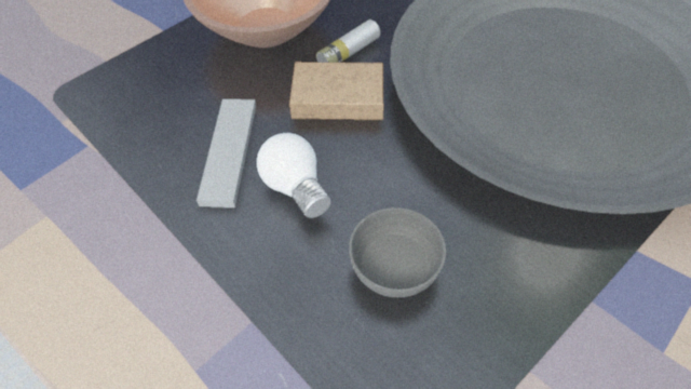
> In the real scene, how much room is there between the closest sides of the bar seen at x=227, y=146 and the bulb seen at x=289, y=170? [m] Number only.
0.015
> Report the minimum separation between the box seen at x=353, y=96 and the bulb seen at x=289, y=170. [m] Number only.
0.034
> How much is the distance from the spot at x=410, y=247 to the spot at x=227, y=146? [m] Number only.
0.132
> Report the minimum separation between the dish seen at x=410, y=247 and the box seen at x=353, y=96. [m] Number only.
0.084
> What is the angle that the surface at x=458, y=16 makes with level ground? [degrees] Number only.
22
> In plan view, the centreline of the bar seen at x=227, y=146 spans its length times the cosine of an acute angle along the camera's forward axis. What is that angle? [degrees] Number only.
5
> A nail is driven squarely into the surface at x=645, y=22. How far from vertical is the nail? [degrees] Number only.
22
